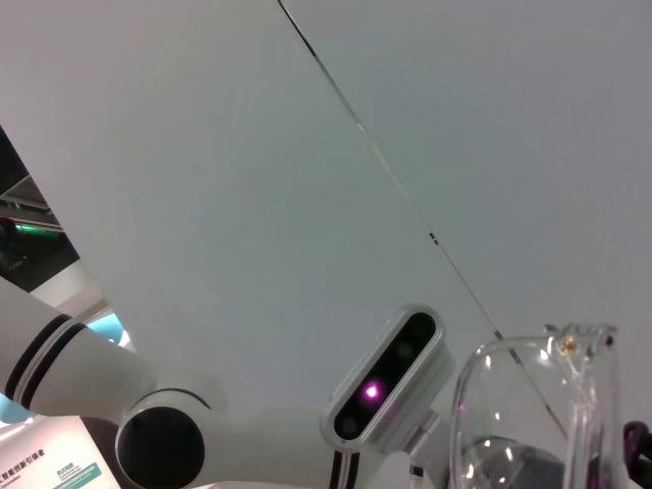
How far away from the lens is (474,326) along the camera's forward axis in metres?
0.691

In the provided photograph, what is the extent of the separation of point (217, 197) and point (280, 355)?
0.644 ft

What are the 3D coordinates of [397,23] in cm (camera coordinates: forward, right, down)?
(68.0, 7.1, -24.3)

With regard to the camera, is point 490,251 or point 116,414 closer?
point 116,414

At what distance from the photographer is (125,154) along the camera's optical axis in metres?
0.729

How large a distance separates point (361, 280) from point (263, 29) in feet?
0.995

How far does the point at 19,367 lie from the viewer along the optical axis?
0.461m

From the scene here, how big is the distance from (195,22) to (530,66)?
1.236 feet

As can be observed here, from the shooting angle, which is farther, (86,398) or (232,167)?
(232,167)

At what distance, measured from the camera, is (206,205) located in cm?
71.4

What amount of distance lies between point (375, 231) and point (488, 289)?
141mm

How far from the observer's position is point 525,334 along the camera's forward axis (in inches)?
26.45

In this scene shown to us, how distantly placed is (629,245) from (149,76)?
0.570 metres

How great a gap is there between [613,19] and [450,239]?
0.960 feet

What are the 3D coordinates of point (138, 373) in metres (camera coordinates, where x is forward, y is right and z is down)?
(0.513, -0.161, 0.105)

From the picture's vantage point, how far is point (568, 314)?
0.683 m

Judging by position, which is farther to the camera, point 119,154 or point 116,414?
point 119,154

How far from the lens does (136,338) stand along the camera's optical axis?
28.85 inches

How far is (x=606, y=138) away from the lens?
674mm

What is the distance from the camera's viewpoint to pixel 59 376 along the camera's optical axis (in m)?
0.471

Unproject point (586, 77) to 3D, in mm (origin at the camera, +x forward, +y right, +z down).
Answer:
(673, 274, -182)
